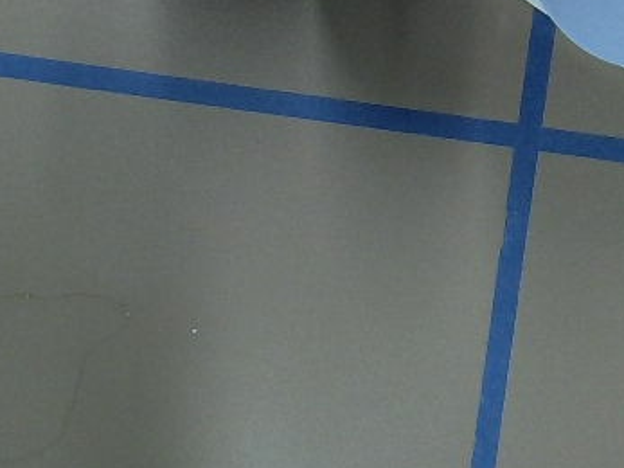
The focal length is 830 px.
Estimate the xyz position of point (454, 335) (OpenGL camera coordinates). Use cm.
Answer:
(5.8, -4.1, -35.2)

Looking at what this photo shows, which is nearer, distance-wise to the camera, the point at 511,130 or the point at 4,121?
the point at 4,121

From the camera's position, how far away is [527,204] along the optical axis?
0.354 metres

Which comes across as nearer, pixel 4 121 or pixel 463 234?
pixel 4 121

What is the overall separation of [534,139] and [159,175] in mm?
155

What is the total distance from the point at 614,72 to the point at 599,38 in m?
0.081

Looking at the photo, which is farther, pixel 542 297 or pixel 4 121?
pixel 542 297

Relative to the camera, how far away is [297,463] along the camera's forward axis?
346mm

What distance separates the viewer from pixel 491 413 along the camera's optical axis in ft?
1.163

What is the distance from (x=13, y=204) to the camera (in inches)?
12.97

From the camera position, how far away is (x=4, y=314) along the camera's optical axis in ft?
1.085

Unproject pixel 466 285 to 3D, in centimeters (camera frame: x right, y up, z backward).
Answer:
(6.3, -2.1, -35.2)

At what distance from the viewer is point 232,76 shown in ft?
1.110

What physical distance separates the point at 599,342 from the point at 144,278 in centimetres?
18.9

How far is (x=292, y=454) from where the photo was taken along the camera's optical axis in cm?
34.6

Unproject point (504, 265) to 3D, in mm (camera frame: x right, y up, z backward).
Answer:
(78, -13, -353)

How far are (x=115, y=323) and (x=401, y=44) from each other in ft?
0.540

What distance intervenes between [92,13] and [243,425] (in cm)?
18.1

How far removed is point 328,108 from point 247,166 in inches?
1.61

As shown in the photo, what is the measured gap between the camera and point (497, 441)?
35.5 centimetres

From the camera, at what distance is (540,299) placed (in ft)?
1.166
